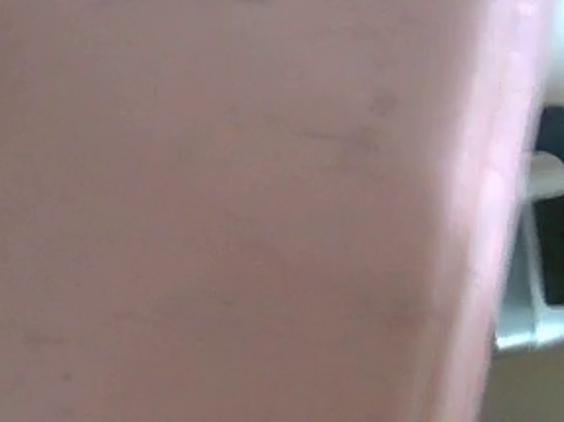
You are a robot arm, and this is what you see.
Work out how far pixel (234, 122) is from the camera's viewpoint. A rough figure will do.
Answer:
Roughly 0.11 metres
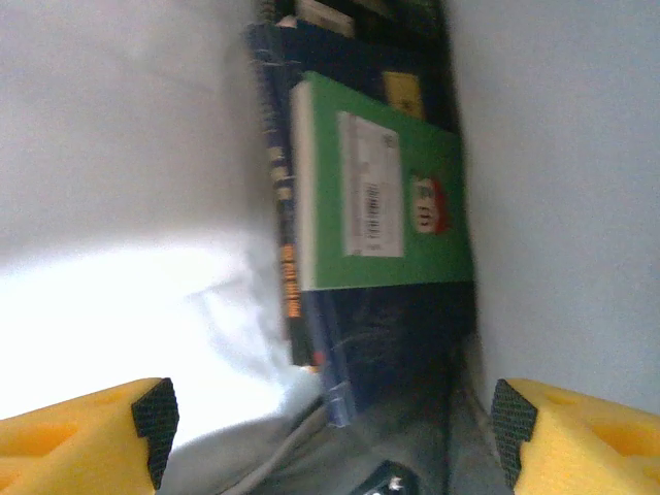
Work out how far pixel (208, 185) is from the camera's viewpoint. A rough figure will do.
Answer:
Roughly 0.23 metres
